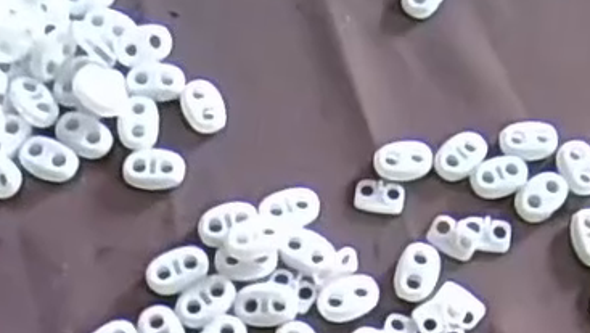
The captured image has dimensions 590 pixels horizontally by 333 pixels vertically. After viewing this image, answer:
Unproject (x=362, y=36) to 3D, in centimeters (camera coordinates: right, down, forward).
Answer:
(2.8, -5.3, 42.0)

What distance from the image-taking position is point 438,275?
36.7cm

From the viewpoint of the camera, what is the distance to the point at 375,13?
426mm

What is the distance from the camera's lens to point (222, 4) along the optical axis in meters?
0.428

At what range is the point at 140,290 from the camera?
369 millimetres

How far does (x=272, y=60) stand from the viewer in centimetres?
41.3

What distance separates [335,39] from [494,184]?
8.9 cm

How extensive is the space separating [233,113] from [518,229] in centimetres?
11.8

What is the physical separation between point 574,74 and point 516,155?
0.049 meters

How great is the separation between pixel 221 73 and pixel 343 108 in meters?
0.051

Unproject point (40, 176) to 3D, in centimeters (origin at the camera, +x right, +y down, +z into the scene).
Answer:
(-9.4, 0.4, 38.8)

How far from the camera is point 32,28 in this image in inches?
16.13

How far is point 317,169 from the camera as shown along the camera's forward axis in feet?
1.274

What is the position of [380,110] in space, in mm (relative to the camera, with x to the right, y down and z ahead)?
(34, -22, 402)

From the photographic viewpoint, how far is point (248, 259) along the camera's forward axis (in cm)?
36.5

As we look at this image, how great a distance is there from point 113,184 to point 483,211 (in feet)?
0.458

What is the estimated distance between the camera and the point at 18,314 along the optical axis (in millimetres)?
364

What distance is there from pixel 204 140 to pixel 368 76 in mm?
70
